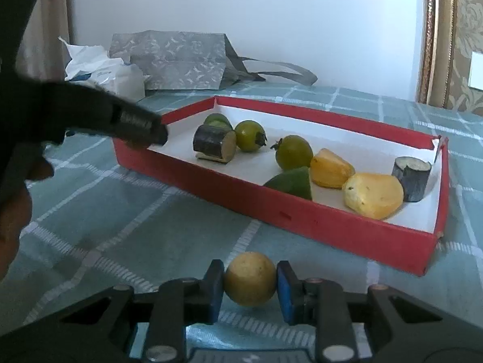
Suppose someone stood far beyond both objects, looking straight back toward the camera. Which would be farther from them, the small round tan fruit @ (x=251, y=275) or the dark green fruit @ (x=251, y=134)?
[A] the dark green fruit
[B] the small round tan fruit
[B] the small round tan fruit
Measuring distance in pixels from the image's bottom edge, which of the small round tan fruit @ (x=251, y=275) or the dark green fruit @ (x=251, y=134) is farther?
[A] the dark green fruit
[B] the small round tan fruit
[A] the dark green fruit
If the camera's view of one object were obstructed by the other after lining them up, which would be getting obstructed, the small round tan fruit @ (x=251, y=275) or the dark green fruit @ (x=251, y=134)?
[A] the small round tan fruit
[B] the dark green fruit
[B] the dark green fruit
